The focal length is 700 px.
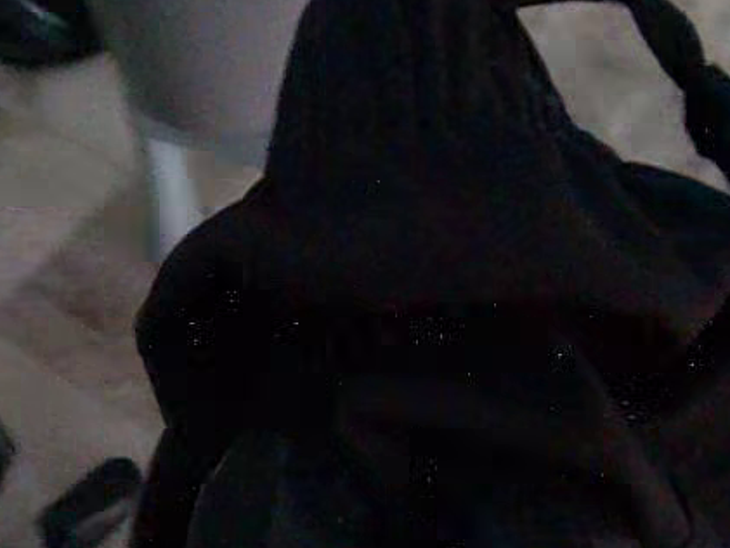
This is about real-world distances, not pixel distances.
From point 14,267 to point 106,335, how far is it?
17.1 cm

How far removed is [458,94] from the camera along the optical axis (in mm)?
89

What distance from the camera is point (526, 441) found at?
0.065 m

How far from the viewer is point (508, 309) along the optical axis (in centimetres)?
7.5

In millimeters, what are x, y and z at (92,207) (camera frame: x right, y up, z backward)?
(-385, 94, -972)

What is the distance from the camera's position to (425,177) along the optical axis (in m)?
0.079

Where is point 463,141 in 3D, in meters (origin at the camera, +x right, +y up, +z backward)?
(0.011, 0.015, -0.082)

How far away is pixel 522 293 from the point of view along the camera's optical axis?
0.076 meters

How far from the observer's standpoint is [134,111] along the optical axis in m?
0.662

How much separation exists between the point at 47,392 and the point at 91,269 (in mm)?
175

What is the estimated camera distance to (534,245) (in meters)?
0.076

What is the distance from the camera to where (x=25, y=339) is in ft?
2.846

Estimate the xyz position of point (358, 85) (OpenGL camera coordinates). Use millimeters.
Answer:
(-1, 24, -90)

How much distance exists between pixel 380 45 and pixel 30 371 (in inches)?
34.49

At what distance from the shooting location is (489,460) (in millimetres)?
63
